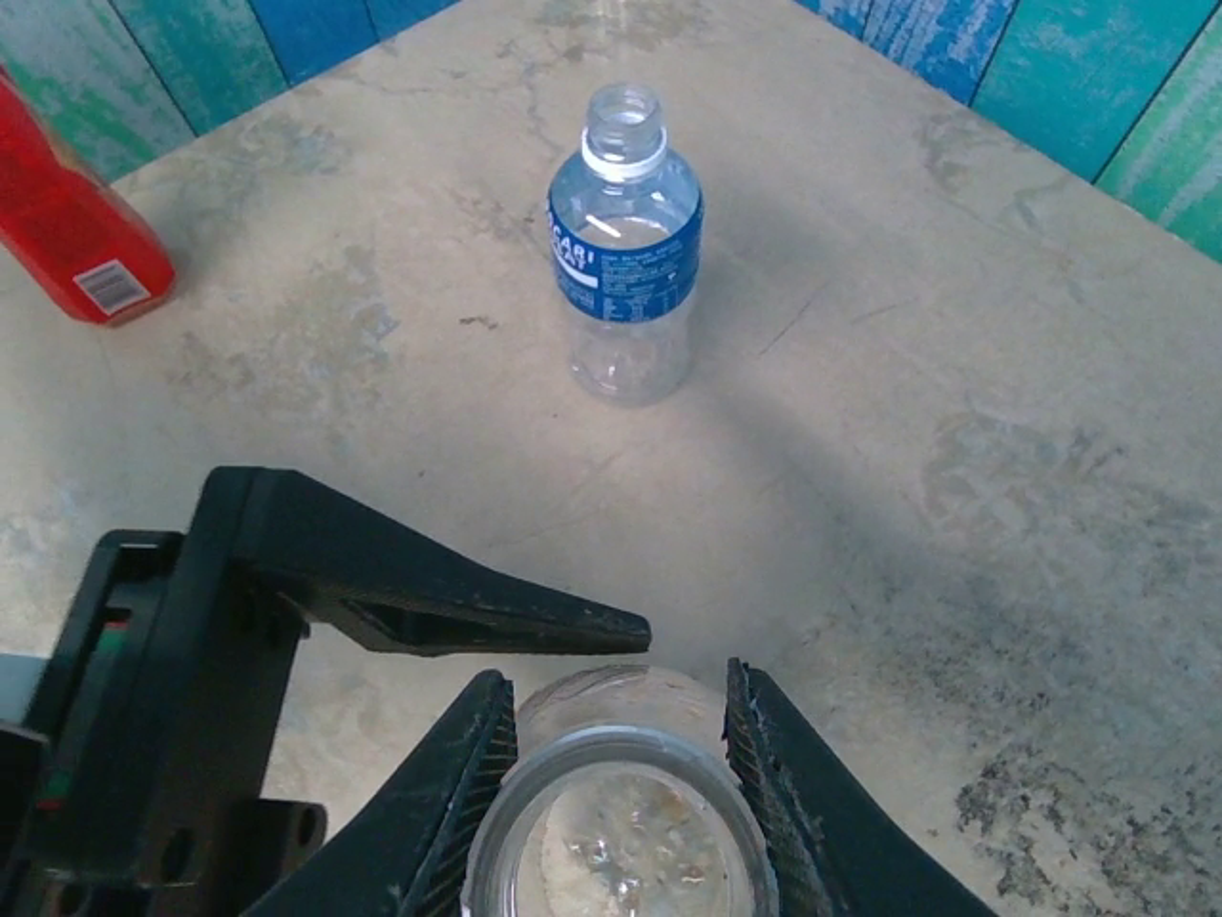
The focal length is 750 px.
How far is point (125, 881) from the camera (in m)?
0.11
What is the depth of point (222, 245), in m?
0.46
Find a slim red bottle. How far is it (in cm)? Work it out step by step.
Pixel: (86, 247)
Endpoints: (12, 250), (93, 174)
Size in pixels = sqrt((93 - 12)**2 + (250 - 174)**2) = 111 px
Actual size ~ 5.5 cm
Depth = focal length * actual size / size in pixels = 750 * 5.5 / 111 = 37.2 cm
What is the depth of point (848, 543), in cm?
34.8
